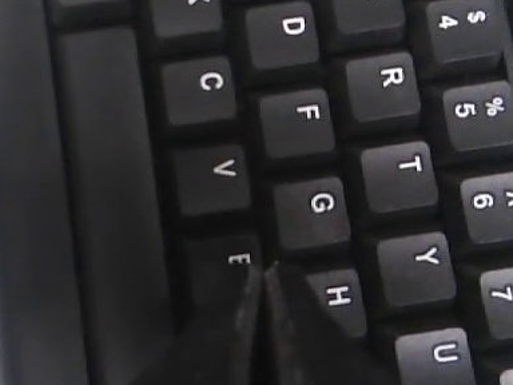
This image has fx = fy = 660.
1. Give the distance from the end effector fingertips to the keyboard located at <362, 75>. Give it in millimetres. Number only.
58
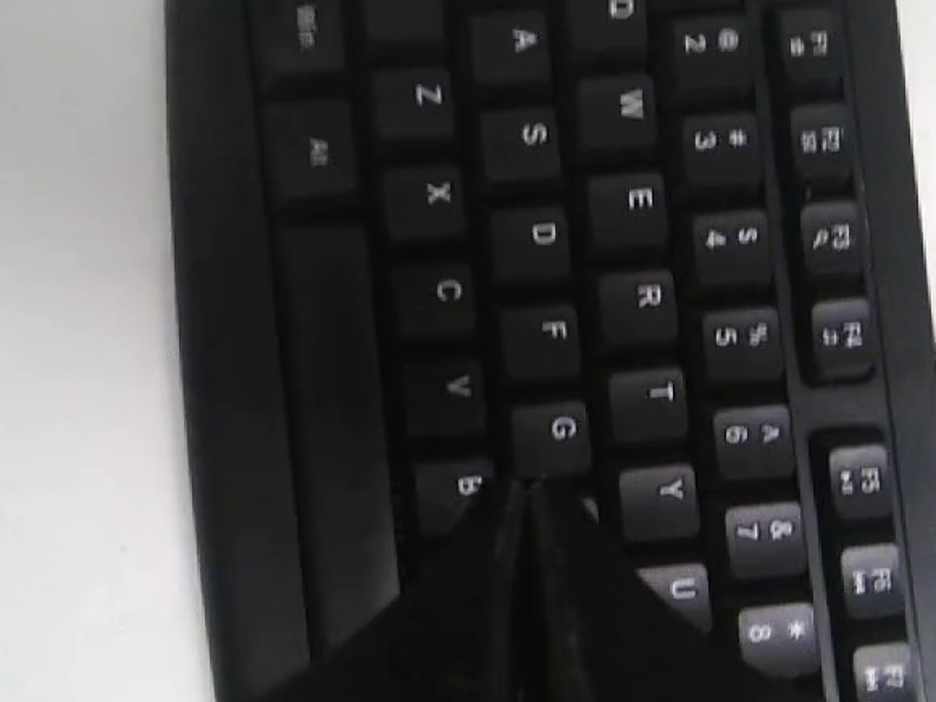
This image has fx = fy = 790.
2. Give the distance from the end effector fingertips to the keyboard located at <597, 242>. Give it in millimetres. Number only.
63
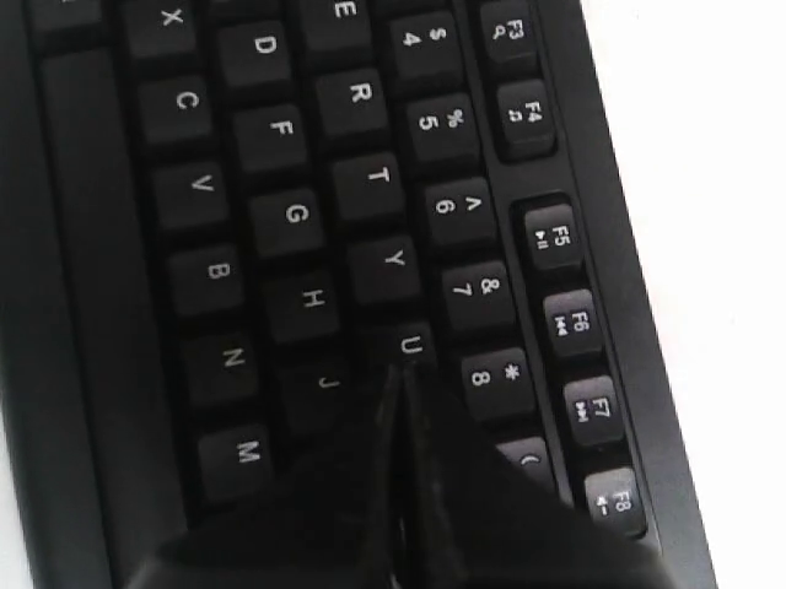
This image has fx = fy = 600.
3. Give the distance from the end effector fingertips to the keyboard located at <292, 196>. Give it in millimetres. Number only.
56
